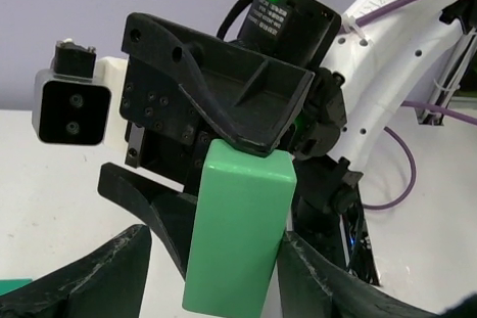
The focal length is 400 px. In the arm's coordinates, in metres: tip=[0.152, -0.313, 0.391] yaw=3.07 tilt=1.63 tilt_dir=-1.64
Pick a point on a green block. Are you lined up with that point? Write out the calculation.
Green block: pixel (245, 189)
Going straight down, the gripper lands at: (210, 237)
Offset right in the picture ≈ 0.012 m
Offset up in the picture ≈ 0.003 m
Picture right, in the arm's axes = (cos(yaw), sin(yaw)) = (cos(3.07), sin(3.07)) = (-0.997, 0.072)
Picture up, in the arm's axes = (-sin(yaw), cos(yaw)) = (-0.072, -0.997)
Move = offset right × picture right + offset up × picture up = 0.012 × (-0.997, 0.072) + 0.003 × (-0.072, -0.997) = (-0.012, -0.002) m
Goal = tip + move = (0.152, -0.313) + (-0.012, -0.002) = (0.140, -0.315) m
Distance to move = √((-0.012)² + (-0.002)²) = 0.012 m
Lined up (within 0.02 m)? 0.012 < 0.02, so yes
